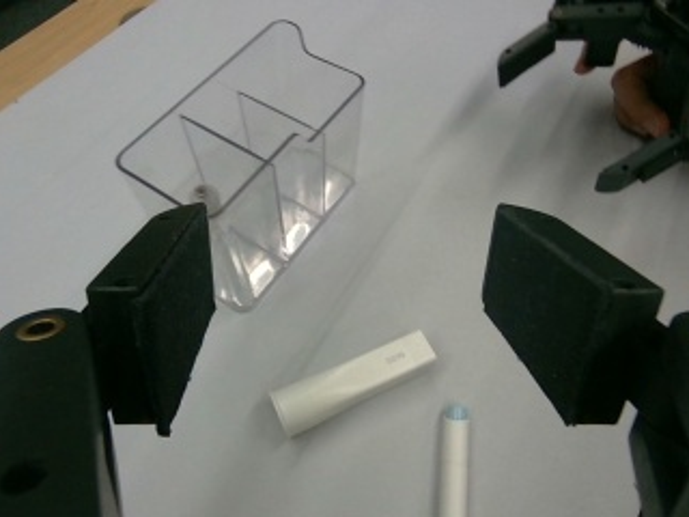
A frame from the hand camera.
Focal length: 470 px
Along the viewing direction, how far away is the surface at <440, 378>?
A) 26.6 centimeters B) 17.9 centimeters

A

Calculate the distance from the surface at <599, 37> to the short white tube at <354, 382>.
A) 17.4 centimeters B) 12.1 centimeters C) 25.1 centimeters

C

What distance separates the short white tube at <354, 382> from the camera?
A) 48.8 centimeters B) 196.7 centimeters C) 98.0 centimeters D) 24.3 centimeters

D

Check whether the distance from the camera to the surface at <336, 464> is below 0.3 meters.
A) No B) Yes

B

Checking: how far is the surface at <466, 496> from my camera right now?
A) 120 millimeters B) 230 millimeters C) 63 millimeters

B

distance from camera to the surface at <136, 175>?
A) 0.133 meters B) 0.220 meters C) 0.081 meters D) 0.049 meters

B

